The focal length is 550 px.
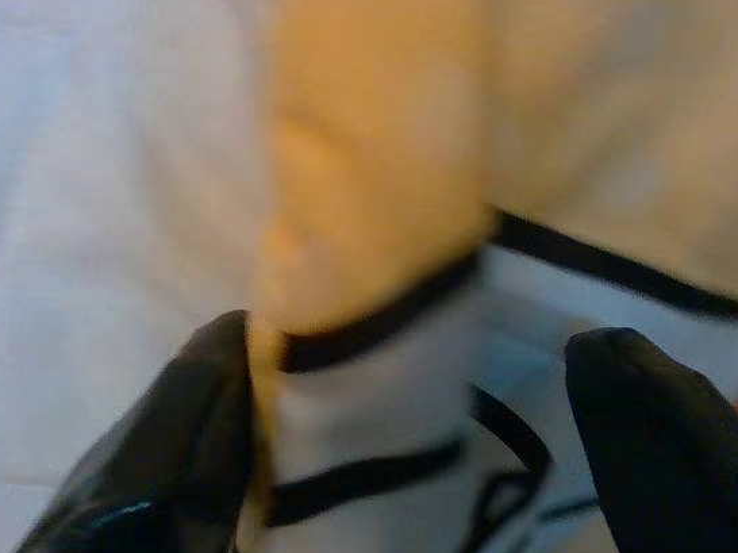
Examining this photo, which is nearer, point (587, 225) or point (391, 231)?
point (391, 231)

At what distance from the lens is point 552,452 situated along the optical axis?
0.12 metres

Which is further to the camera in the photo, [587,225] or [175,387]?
[587,225]

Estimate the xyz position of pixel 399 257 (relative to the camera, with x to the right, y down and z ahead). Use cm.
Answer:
(0.4, -0.2, 7.4)

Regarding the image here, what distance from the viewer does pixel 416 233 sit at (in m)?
0.07

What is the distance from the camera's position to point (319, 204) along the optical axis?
0.240ft

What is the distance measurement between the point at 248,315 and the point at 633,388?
0.06m

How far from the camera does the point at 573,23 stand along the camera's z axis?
0.08 meters

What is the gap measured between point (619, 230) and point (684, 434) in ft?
0.15

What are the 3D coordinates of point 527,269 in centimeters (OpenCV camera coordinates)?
(2.6, -0.1, 9.1)

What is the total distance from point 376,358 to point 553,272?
3.7cm

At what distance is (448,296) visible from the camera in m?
0.08

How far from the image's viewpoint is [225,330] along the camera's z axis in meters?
0.08

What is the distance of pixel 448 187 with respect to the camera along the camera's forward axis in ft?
0.26

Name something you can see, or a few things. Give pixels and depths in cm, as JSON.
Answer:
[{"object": "blanket", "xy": [385, 248], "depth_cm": 7.3}]

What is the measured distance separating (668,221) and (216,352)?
84 mm

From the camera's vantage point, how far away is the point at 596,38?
0.276 feet
